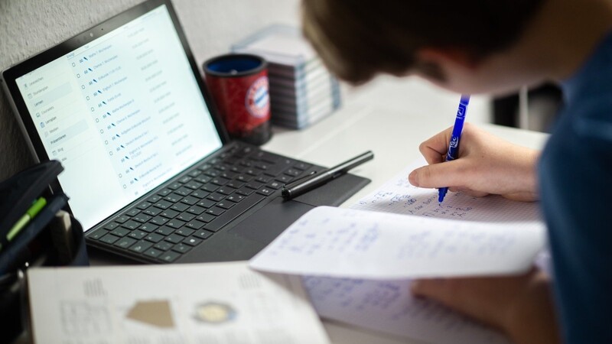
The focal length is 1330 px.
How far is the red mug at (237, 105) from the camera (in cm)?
182.0
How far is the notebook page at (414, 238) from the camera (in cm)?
145.8
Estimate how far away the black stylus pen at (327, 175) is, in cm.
169.0
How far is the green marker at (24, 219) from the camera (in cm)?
146.5
